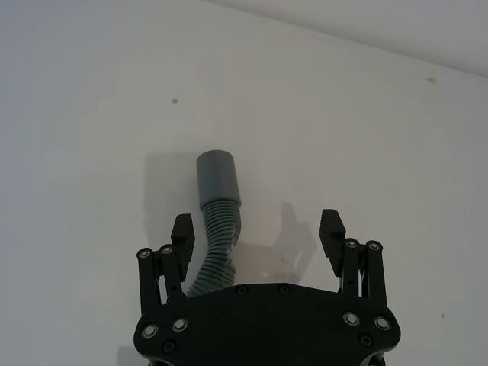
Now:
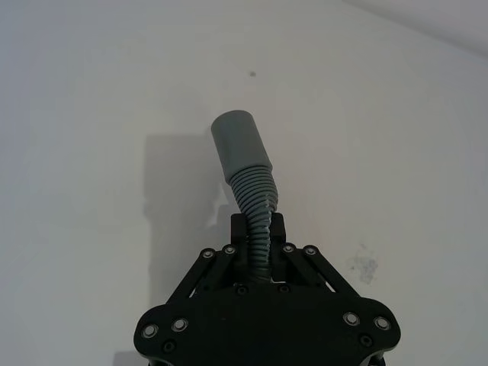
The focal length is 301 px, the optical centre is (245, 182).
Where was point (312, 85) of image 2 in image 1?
[236, 103]
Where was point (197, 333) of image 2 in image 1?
on the gripper
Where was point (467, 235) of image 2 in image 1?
[390, 236]
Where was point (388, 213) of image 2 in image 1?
[312, 224]
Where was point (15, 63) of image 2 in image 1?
out of view
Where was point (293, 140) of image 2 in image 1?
hidden
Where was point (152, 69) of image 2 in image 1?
[75, 106]
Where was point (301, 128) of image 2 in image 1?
[225, 148]
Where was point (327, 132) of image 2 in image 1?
[251, 149]
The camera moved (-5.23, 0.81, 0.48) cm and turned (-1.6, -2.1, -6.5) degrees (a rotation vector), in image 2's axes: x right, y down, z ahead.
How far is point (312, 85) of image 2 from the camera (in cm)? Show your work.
Match in image 1: (236, 103)
Lens distortion: small
Corrected for the turn = (236, 103) rotated by (1.6, 2.1, 6.5) degrees = (257, 94)
Shift in x = 257 - 312 = -55 px
Pixels from centre = 257 - 245 = 12 px
Depth = (focal length * move right - pixels from centre * move ahead) / shift = (301 * (-5.23) - 12 * 0.48) / (-55) = (-1574.23 - 5.76) / (-55) = -1579.99 / (-55) = 28.7 cm
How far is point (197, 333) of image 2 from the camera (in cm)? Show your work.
Match in image 1: it moves with the camera, so can't triangulate
Estimated depth: about 10.3 cm
